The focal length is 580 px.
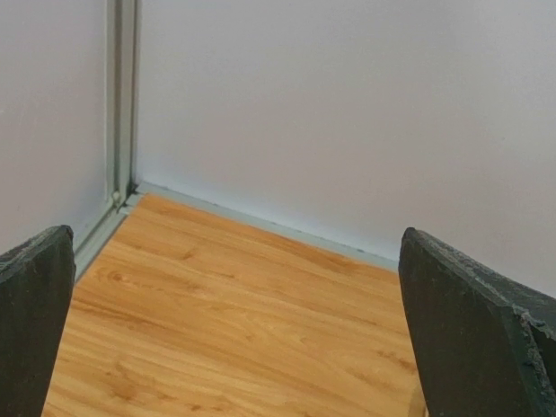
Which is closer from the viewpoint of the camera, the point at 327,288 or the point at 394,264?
the point at 327,288

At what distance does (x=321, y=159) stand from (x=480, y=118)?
0.188m

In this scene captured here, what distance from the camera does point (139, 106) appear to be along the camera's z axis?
0.744 metres

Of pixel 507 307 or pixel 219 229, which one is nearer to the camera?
pixel 507 307

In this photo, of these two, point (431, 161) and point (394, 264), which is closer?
point (431, 161)

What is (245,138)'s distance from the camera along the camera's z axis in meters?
0.729

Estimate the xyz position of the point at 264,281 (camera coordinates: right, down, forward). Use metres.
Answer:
(-0.017, 0.086, 0.697)

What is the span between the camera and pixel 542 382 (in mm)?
83

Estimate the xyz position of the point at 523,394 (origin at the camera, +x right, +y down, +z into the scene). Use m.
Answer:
(0.035, 0.027, 0.088)

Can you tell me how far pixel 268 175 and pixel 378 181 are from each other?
14.0cm

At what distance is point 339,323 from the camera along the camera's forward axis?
2.197 feet

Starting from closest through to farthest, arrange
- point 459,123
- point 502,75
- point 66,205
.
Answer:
1. point 502,75
2. point 459,123
3. point 66,205

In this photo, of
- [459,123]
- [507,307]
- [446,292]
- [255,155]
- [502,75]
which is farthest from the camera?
[255,155]

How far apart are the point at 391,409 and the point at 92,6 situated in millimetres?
525

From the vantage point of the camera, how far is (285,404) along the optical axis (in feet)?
1.900

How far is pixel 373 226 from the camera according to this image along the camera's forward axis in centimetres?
75.5

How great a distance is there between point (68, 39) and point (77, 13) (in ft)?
0.097

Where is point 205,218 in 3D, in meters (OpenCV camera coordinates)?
(-0.096, 0.013, 0.762)

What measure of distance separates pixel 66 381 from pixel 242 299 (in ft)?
0.682

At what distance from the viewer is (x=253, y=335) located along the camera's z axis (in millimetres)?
634

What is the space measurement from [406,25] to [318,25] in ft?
0.302

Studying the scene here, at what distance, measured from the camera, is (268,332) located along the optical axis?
64.0 centimetres

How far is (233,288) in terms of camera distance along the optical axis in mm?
678
